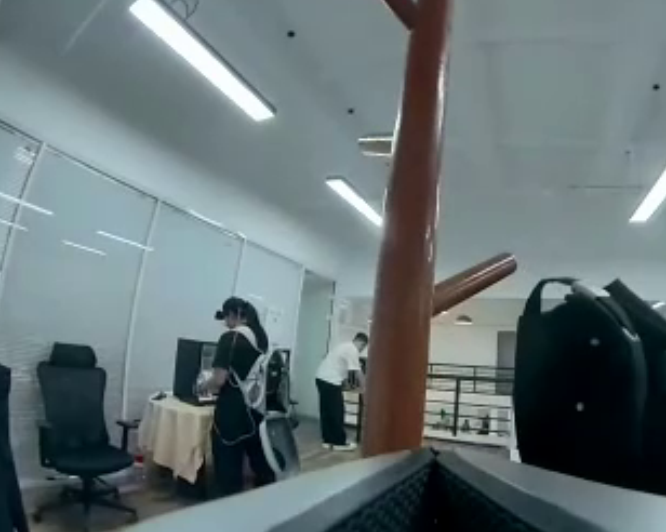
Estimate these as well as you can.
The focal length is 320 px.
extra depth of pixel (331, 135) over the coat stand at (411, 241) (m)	3.6
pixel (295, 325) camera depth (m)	4.6
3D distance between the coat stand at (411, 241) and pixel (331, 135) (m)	3.9
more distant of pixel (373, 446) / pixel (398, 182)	pixel (398, 182)
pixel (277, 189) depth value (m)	4.3
